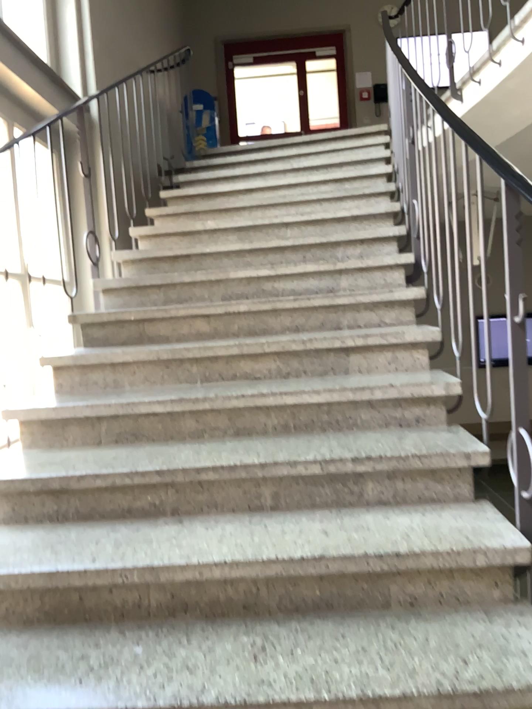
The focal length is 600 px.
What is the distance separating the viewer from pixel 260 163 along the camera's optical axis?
4465 millimetres

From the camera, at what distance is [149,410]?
2119 mm

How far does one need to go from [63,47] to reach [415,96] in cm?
235

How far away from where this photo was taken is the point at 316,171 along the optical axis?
416 centimetres

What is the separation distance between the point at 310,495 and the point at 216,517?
29 centimetres

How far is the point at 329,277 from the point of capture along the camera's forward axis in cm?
290

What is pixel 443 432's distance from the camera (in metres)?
1.92

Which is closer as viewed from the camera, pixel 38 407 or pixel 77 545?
pixel 77 545

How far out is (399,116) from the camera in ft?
9.32

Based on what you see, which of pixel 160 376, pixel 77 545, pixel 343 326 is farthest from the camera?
pixel 343 326

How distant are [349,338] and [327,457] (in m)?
0.79

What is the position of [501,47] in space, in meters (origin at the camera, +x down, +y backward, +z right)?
(-1.65, -3.29, 1.30)

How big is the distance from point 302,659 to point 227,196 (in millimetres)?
3128

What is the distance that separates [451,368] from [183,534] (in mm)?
1191

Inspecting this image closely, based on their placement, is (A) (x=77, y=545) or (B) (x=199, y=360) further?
(B) (x=199, y=360)

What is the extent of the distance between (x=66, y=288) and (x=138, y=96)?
6.07 feet

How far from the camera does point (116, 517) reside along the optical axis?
1834 millimetres

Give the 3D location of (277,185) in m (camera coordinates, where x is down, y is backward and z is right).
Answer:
(-1.08, -3.99, 0.08)

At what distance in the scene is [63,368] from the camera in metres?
2.44

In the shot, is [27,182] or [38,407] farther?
[27,182]

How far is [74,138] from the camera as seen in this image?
3221 millimetres

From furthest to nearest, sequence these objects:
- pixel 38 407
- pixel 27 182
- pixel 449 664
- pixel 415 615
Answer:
pixel 27 182 > pixel 38 407 > pixel 415 615 > pixel 449 664

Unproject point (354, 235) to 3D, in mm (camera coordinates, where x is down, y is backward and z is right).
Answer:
(-606, -3252, 489)
